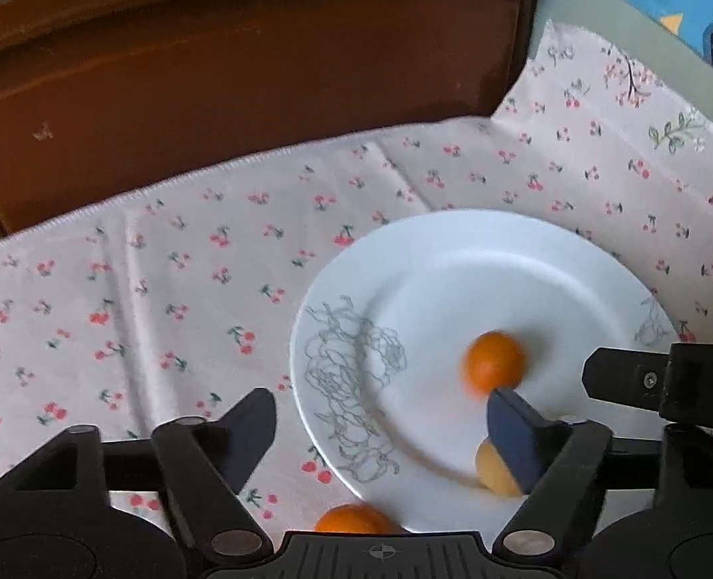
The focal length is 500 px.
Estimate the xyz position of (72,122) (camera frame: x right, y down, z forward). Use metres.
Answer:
(-0.187, -0.107, 0.276)

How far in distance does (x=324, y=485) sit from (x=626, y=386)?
0.128m

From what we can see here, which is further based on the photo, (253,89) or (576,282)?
(253,89)

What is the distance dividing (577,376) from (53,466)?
227mm

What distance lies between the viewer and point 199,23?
265mm

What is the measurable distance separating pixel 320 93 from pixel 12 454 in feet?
0.994

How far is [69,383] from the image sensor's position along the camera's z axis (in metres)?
0.229

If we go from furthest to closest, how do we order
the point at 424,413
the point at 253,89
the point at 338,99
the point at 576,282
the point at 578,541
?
the point at 338,99
the point at 253,89
the point at 576,282
the point at 424,413
the point at 578,541

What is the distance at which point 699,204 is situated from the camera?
26.6 cm

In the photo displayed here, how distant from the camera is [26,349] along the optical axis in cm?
24.1

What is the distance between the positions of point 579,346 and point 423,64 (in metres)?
0.239

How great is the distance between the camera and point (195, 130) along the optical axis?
321 mm

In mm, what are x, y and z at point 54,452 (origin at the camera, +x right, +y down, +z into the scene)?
(-60, 32, 82)

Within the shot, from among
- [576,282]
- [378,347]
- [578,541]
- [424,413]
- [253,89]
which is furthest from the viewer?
[253,89]

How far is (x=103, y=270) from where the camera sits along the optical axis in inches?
11.08

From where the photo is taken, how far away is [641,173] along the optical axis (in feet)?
0.985

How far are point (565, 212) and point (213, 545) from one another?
325mm

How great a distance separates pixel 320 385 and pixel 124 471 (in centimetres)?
13.5

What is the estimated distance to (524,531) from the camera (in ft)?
0.207

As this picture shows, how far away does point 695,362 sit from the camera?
0.096 meters

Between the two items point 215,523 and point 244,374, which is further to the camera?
point 244,374

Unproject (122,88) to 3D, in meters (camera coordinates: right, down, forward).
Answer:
(-0.151, -0.126, 0.275)

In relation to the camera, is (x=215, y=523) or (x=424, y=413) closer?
(x=215, y=523)
